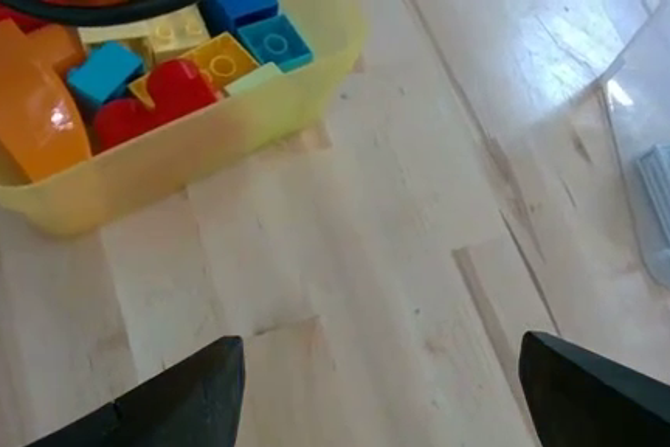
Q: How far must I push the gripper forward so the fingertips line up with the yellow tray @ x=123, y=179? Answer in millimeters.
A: 129
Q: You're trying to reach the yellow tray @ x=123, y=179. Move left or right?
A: left
